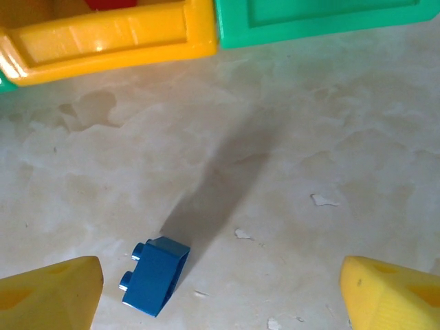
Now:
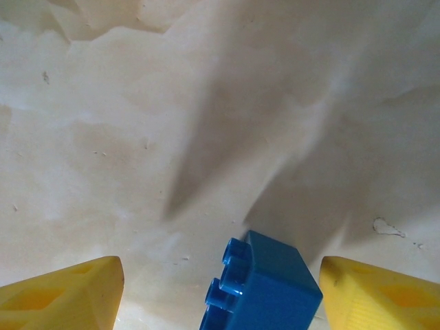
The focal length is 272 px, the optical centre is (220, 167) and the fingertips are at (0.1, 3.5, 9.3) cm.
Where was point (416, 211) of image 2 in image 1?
[259, 224]
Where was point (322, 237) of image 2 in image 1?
[206, 240]
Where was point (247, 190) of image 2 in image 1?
[162, 212]
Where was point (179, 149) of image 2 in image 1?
[124, 189]
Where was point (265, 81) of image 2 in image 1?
[172, 151]
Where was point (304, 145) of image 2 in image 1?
[193, 185]
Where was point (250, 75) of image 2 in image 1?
[164, 148]
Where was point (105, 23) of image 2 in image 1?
[90, 122]
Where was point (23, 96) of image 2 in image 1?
[41, 160]
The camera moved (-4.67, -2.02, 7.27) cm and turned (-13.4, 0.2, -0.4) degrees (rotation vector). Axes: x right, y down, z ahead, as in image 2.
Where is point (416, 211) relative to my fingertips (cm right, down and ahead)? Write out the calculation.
Match in image 1: (259, 224)
Lens distortion: small
Without the rotation = (259, 224) rotated by (13.4, -0.2, 0.4) degrees = (257, 160)
Shift in x = 257 - 416 = -159 px
Pixels from centre = 257 - 220 = 37 px
Depth = (focal length * move right - pixels from centre * move ahead) / shift = (272 * (-4.67) - 37 * 7.27) / (-159) = (-1270.24 - 268.99) / (-159) = -1539.23 / (-159) = 9.7 cm
Right of the camera = (x - centre x) * depth / focal length = (416 - 220) * 9.7 / 272 = 7.0 cm
Down from the camera = (y - centre y) * depth / focal length = (211 - 167) * 9.7 / 272 = 1.6 cm
Offset = (right, down, depth) - fingertips = (7.0, 1.6, 9.7) - (0.1, 3.5, 9.3) = (6.9, -1.9, 0.4) cm
If I closed now, would that point be between the fingertips? no
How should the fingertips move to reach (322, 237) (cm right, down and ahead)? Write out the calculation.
Match in image 1: (206, 240)
Lens distortion: small
Without the rotation = (206, 240) rotated by (13.4, -0.2, 0.4) degrees = (205, 175)
Shift in x = 205 - 322 = -117 px
Pixels from centre = 205 - 220 = -15 px
Depth = (focal length * move right - pixels from centre * move ahead) / shift = (272 * (-4.67) - (-15) * 7.27) / (-117) = (-1270.24 - (-109.05)) / (-117) = -1161.19 / (-117) = 9.9 cm
Right of the camera = (x - centre x) * depth / focal length = (322 - 220) * 9.9 / 272 = 3.7 cm
Down from the camera = (y - centre y) * depth / focal length = (237 - 167) * 9.9 / 272 = 2.5 cm
Offset = (right, down, depth) - fingertips = (3.7, 2.5, 9.9) - (0.1, 3.5, 9.3) = (3.6, -1.0, 0.6) cm
If I closed now, would that point be between the fingertips? maybe
